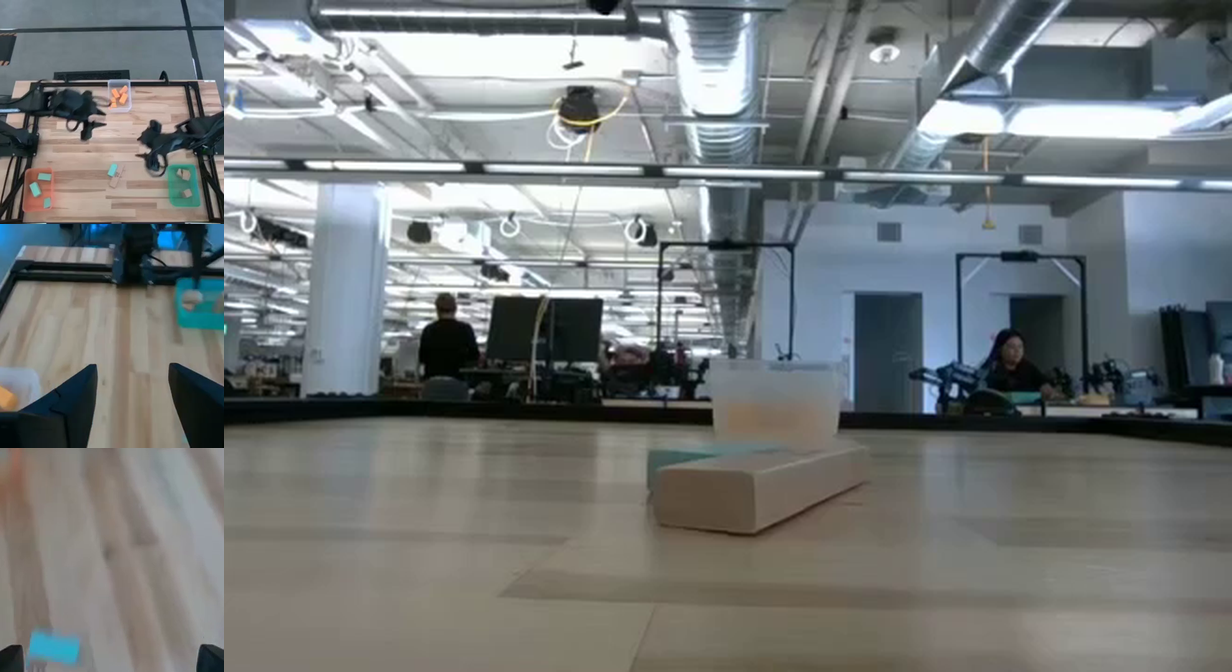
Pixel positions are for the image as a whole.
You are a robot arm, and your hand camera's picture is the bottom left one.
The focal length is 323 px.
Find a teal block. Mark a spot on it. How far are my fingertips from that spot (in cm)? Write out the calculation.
Where the fingertips would meet: pixel (111, 659), depth ≈ 10.9 cm
Teal block: pixel (55, 649), depth ≈ 39.1 cm
Forward = object depth - fingertip depth = 39.1 - 10.9 = 28.2 cm
Right of the fingertips ≈ -4.1 cm
Down from the fingertips ≈ 3.6 cm
Distance = √(forward² + right² + down²) = √(28.2² + (-4.1)² + 3.6²) = 28.7 cm
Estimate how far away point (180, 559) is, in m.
0.45
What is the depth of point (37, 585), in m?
0.45
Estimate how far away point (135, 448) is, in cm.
55.3
